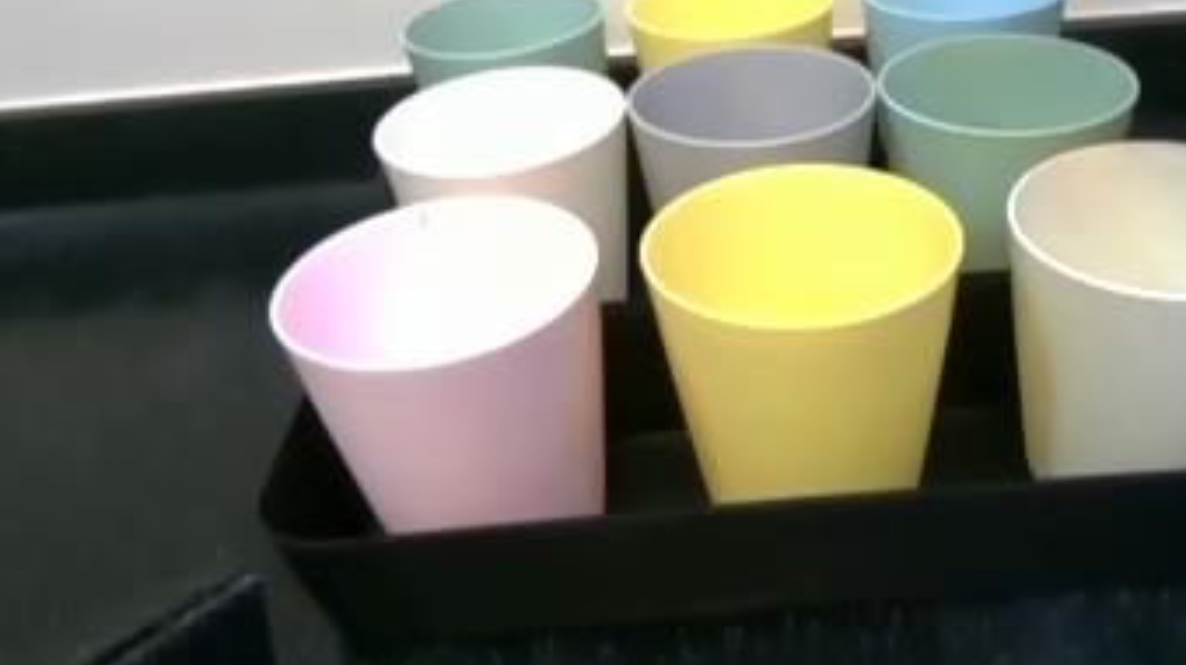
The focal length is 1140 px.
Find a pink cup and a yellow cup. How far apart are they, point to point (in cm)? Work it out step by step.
Pink cup: at (439, 302), depth: about 30.0 cm
Yellow cup: at (802, 253), depth: about 31.1 cm
Offset in the image plane: about 9.8 cm
Depth offset = 31.1 - 30.0 = 1.1 cm
Distance = sqrt(offset in the image plane^2 + depth offset^2) = sqrt(9.8^2 + 1.1^2) = 9.9 cm
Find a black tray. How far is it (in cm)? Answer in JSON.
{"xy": [981, 533], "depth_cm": 27.4}
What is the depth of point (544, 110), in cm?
36.5
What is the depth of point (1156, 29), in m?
0.471
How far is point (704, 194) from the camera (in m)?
0.298
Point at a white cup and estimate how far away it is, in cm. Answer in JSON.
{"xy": [1177, 239], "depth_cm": 29.6}
